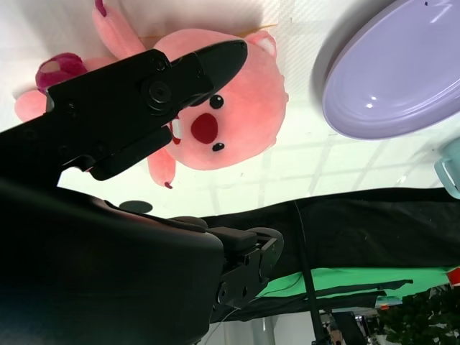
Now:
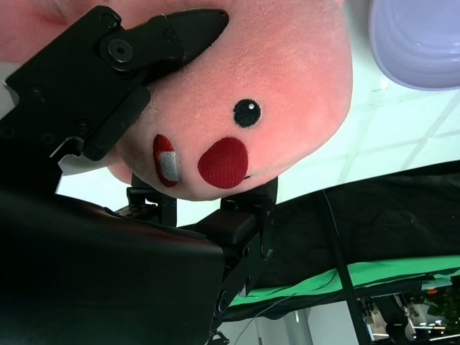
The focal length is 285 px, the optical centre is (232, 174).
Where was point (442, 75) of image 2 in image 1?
[365, 131]
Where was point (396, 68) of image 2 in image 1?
[338, 125]
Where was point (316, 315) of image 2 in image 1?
[282, 326]
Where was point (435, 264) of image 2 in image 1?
[383, 276]
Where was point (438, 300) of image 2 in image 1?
[396, 327]
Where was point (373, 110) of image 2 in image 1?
[329, 146]
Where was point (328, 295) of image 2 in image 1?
[293, 298]
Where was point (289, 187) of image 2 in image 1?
[270, 195]
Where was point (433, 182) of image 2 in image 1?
[385, 208]
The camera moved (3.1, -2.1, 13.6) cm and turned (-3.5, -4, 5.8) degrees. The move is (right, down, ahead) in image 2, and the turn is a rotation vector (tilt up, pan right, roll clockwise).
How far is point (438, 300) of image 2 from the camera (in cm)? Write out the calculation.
Same point in image 1: (396, 327)
Lens distortion: small
Corrected for the turn = (396, 327) rotated by (3.5, 4, -5.8) degrees = (433, 293)
Shift in y = 293 − 300 = -7 px, too small to triangulate
Depth by eye ≈ 349.6 cm
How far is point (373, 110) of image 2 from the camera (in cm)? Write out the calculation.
Same point in image 1: (329, 146)
Lens distortion: small
Corrected for the turn = (329, 146) rotated by (3.5, 4, -5.8) degrees = (348, 116)
Shift in x = 348 − 373 = -25 px
Pixels from centre = 348 − 232 = 116 px
Depth = (focal length × move right − pixels from centre × move ahead) ÷ shift = (285 × 3.1 − 116 × 13.6) ÷ (-25) = (883.5 − 1577.6) ÷ (-25) = -694.1 ÷ (-25) = 27.8 cm
